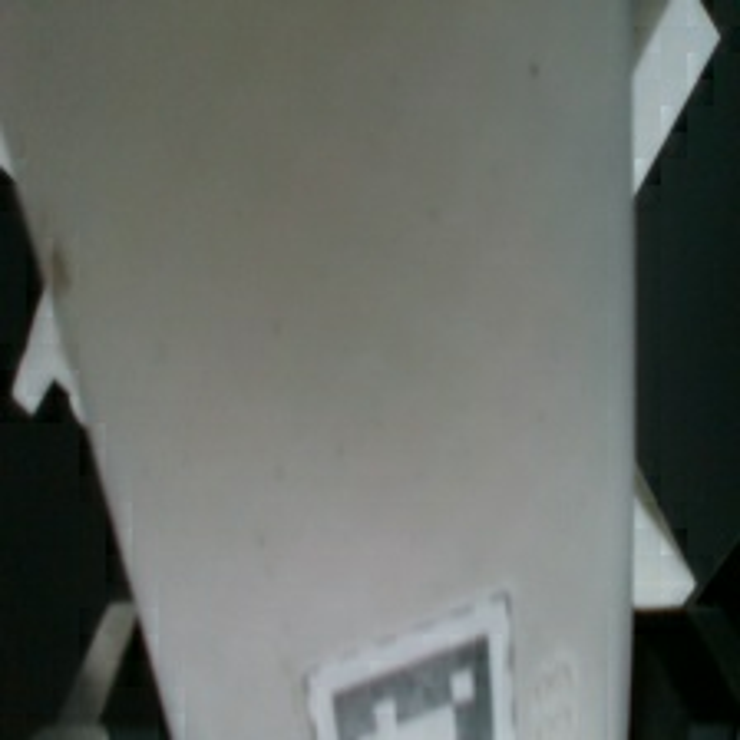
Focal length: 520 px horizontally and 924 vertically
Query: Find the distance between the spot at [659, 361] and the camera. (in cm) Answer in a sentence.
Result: The distance between the lens and the spot at [659, 361] is 25.0 centimeters.
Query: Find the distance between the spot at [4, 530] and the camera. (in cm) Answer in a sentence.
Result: The distance between the lens and the spot at [4, 530] is 24.5 centimeters.
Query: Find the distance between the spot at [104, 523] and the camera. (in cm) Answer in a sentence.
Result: The distance between the lens and the spot at [104, 523] is 24.8 centimeters.
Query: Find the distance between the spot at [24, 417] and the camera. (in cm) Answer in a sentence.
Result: The distance between the lens and the spot at [24, 417] is 23.1 centimeters.
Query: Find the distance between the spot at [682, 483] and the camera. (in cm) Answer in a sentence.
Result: The distance between the lens and the spot at [682, 483] is 27.0 centimeters.
